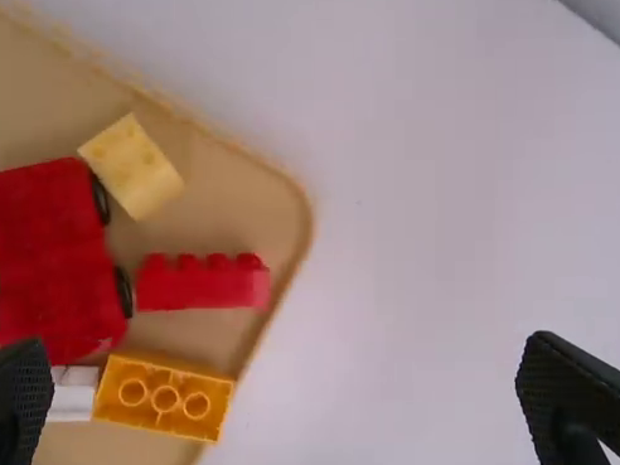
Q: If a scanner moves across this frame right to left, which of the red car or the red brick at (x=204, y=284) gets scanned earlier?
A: the red brick
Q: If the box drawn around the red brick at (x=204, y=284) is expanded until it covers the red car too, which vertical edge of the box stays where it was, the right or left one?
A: right
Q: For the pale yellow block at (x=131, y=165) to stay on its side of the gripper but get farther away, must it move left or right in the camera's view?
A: left
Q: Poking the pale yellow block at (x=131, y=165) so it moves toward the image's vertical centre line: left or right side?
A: left
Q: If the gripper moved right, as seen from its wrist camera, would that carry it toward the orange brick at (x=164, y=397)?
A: no
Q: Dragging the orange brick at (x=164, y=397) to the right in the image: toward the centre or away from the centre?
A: toward the centre
